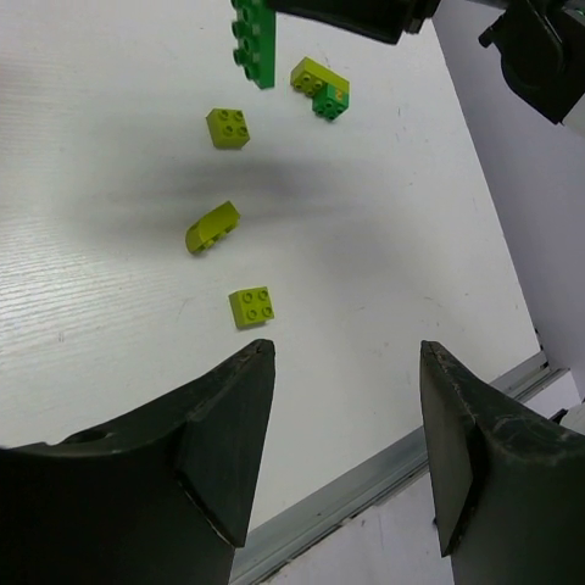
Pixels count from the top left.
1. To bring the camera into contact with one of the yellow-green lego at column 221, row 219 or the green lego at column 254, row 29, which needs less travel?
A: the green lego B: the yellow-green lego
A: the green lego
2. A scanner reads this picture one horizontal line at a time, beginning with the top line. Which of the green lego at column 254, row 29 or the yellow-green lego at column 221, row 219 does it reach first?
A: the green lego B: the yellow-green lego
A: the green lego
3. Suppose a hand presses on the camera-view right side of the yellow-green lego at column 221, row 219 and shoves it sideways; will the yellow-green lego at column 221, row 219 go toward the gripper or away from the gripper?
A: away from the gripper B: toward the gripper
A: away from the gripper
4. From the camera's view, if the gripper moved a little rightward, would the space between it and the green lego at column 254, row 29 get larger or smaller?
A: smaller B: larger
B: larger
